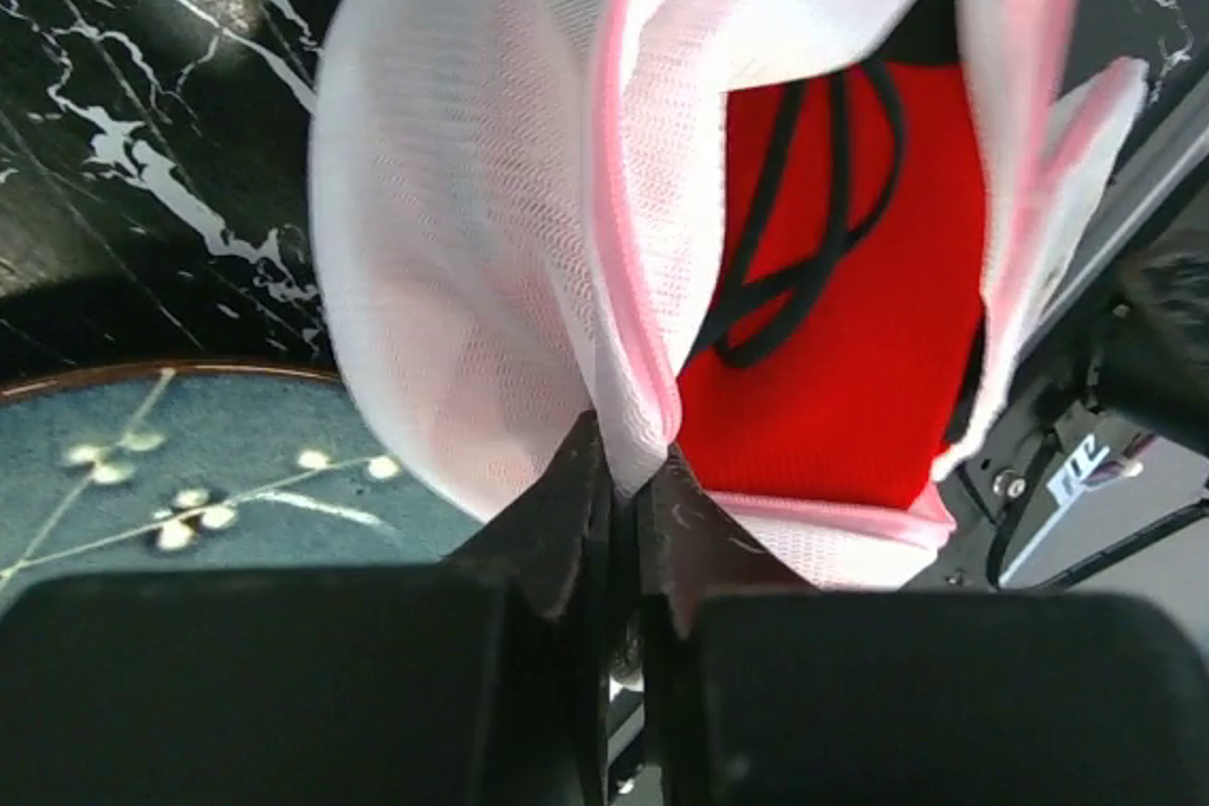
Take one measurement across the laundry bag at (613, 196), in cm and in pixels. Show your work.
Physical size ≈ 17.1 cm
Opposite edges: (313, 196), (1099, 196)
Size in pixels = 1099 − 313 = 786 px
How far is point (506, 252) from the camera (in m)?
0.136
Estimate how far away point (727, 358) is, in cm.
16.7
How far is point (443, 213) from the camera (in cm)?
14.6
